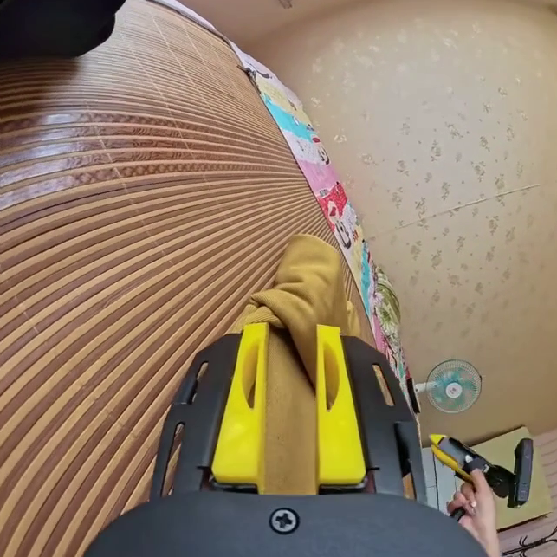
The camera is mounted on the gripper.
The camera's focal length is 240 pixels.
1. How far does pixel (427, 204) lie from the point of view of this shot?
Approximately 139.6 centimeters
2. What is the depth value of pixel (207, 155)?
Approximately 38.5 centimeters
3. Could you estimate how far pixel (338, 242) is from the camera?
Approximately 93.9 centimeters
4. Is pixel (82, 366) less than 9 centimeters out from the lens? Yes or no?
No
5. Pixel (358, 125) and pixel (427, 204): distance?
Approximately 68.2 centimeters
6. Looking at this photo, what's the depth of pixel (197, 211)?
Approximately 31.9 centimeters
